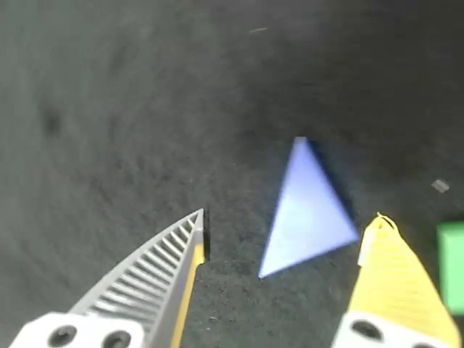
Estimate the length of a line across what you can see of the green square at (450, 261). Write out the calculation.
Actual size ≈ 3.5 cm
Edges: (450, 222), (450, 312)
Size in the image = 312 − 222 = 90 px
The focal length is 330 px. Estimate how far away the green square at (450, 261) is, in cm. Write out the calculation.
Distance = focal length × actual size / size in the image = 330 × 3.5 / 90 = 12.8 cm
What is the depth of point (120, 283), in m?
0.089
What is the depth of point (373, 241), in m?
0.109
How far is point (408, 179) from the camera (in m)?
0.129
